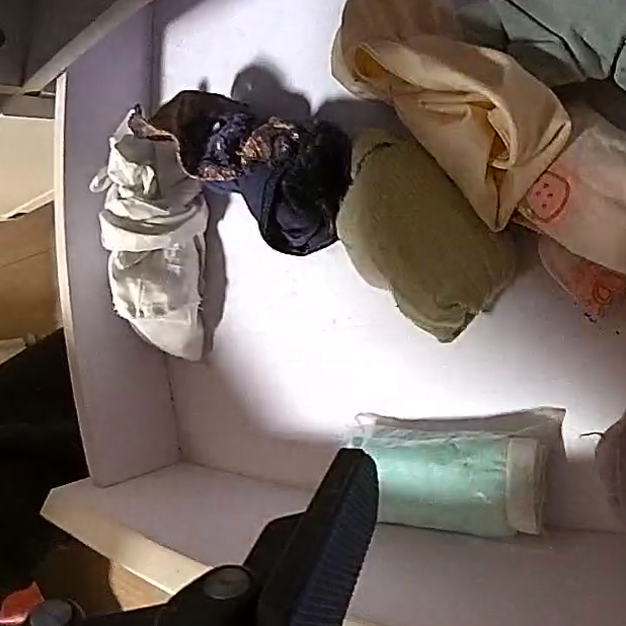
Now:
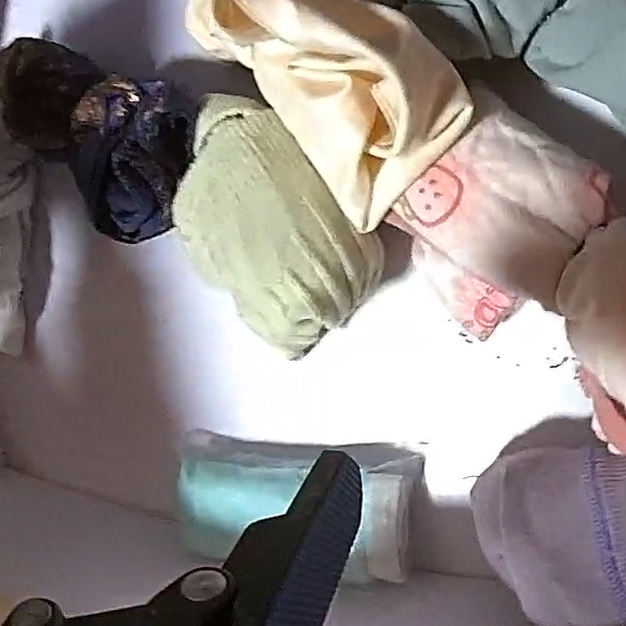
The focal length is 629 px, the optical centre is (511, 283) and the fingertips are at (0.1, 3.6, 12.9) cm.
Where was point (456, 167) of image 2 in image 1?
[563, 172]
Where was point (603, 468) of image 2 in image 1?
out of view
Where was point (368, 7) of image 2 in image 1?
[477, 51]
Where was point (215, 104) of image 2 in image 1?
[365, 136]
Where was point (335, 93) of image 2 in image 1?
[460, 120]
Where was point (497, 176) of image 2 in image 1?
[596, 177]
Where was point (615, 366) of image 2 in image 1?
out of view
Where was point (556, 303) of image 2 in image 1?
out of view
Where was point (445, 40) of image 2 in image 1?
[543, 70]
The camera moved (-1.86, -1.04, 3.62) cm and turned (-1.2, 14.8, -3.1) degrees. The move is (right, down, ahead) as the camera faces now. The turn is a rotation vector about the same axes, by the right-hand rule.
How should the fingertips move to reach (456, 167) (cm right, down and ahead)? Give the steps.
In image 1: (563, 172)
Lens distortion: small
Corrected for the turn = (563, 172) rotated by (1.2, -14.8, 3.1) degrees = (406, 156)
Disparity in x = 406 - 456 = -50 px
Pixels from centre = 406 - 511 = -105 px
Depth = (focal length * move right - pixels from centre * move ahead) / disparity = (629 * (-1.86) - (-105) * 3.62) / (-50) = (-1169.94 - (-380.1)) / (-50) = -789.84 / (-50) = 15.8 cm
Right of the camera = (x - centre x) * depth / focal length = (456 - 511) * 15.8 / 629 = -1.4 cm
Down from the camera = (y - centre y) * depth / focal length = (167 - 283) * 15.8 / 629 = -2.9 cm
From the fingertips = (right, down, depth) - fingertips = (-1.4, -2.9, 15.8) - (0.1, 3.6, 12.9) = (-1.5, -6.5, 2.9) cm
Would closing now pinch that exact spot? no
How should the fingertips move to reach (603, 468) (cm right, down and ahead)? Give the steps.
In image 1: out of view, so can't triangulate
Estimated depth ~ 17.9 cm
Right of the camera ~ 2.7 cm
Down from the camera ~ 5.5 cm
From the fingertips = (right, down, depth) - fingertips = (2.7, 5.5, 17.9) - (0.1, 3.6, 12.9) = (2.6, 1.9, 5.0) cm
Would closing now pinch that exact spot? no
